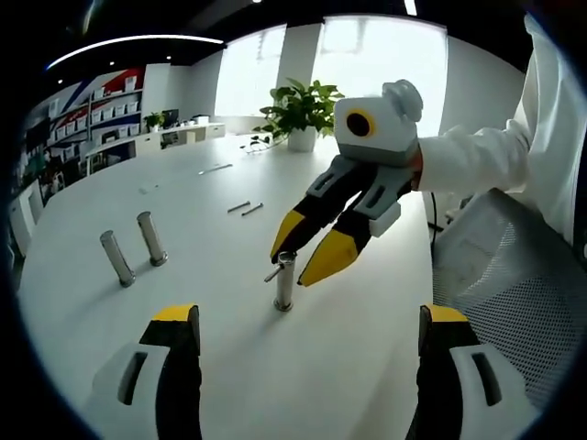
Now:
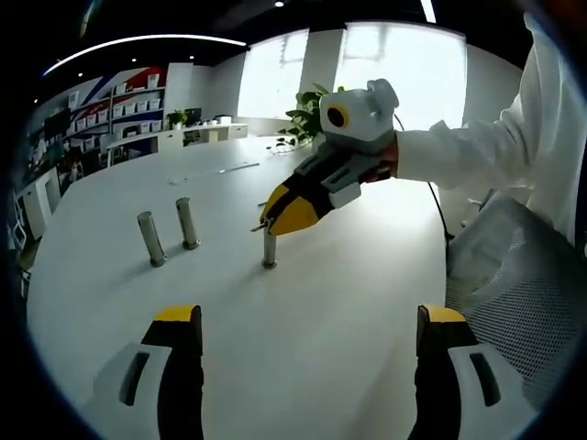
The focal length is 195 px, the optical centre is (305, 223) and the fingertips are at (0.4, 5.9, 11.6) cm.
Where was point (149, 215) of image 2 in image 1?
[111, 235]
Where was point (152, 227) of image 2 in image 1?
[115, 247]
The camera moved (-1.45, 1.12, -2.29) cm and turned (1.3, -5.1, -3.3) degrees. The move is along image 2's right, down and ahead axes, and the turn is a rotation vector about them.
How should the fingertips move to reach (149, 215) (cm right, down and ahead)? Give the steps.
Match in image 1: (111, 235)
Lens distortion: too large to triangulate
Depth ≈ 16.0 cm
Right of the camera ≈ -17.0 cm
Down from the camera ≈ -0.8 cm
Offset = (right, down, depth) − fingertips = (-17.0, -0.8, 16.0) − (0.4, 5.9, 11.6) = (-17.4, -6.7, 4.4) cm
Between the fingers? no
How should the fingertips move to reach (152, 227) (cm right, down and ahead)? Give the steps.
Match in image 1: (115, 247)
Lens distortion: too large to triangulate
Depth ≈ 16.5 cm
Right of the camera ≈ -16.9 cm
Down from the camera ≈ 0.4 cm
Offset = (right, down, depth) − fingertips = (-16.9, 0.4, 16.5) − (0.4, 5.9, 11.6) = (-17.3, -5.5, 4.9) cm
Between the fingers? no
